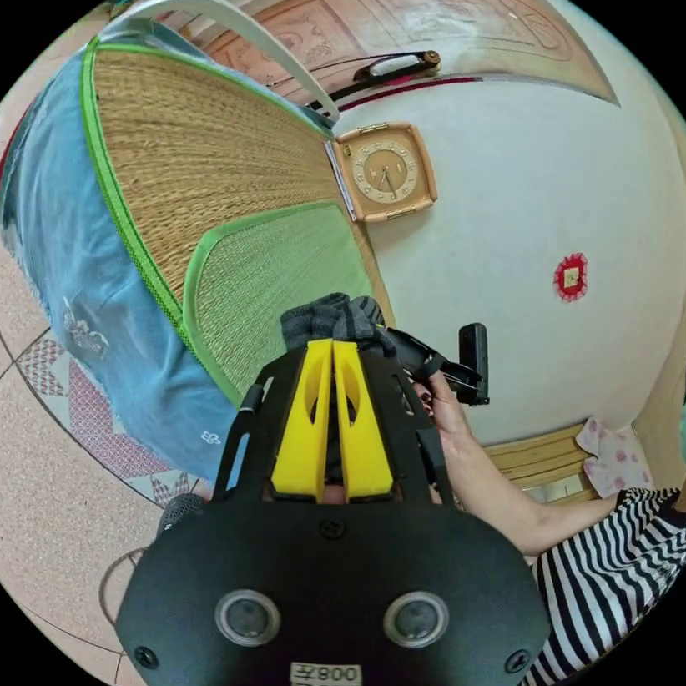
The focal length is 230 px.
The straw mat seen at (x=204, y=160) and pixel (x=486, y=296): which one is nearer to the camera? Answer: straw mat seen at (x=204, y=160)
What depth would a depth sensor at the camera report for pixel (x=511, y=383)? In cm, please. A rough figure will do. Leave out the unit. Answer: 135
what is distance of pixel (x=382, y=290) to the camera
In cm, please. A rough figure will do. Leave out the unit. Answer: 113
